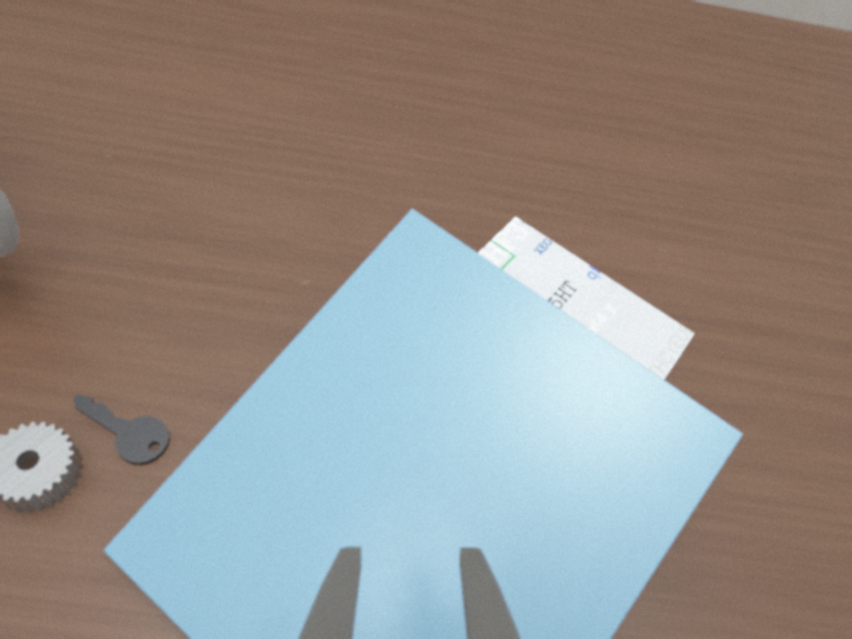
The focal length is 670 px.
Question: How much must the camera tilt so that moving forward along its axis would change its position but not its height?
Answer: 55°.

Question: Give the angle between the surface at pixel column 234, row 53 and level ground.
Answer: 0°.

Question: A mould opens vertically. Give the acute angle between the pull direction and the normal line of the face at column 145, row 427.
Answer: 0°.

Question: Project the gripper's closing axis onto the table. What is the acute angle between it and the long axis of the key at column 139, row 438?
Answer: 21°.

